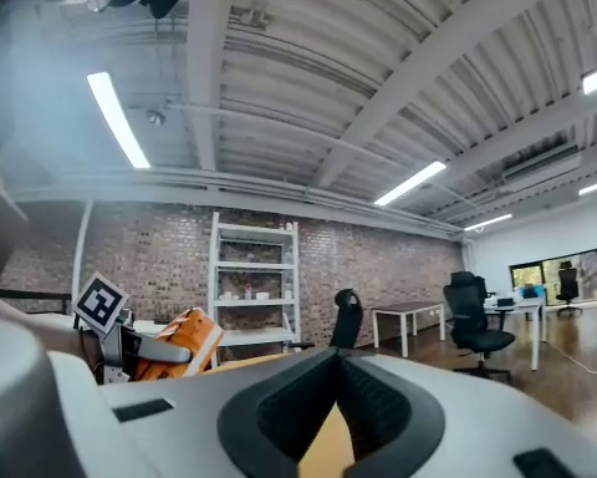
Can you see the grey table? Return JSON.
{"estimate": true}

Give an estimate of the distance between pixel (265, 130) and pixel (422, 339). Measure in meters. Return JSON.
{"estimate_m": 4.2}

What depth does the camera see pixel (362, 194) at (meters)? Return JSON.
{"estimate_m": 3.5}

